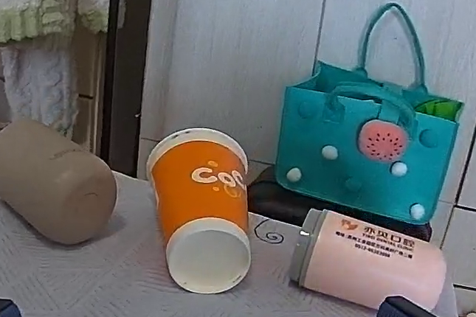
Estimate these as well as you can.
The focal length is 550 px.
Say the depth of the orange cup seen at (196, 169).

The orange cup seen at (196, 169) sits about 44.0 centimeters away.

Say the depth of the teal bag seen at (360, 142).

The teal bag seen at (360, 142) sits about 88.9 centimeters away.

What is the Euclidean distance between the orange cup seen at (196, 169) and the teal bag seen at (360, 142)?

The distance is about 52.8 centimeters.

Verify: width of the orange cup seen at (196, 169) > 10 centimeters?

no

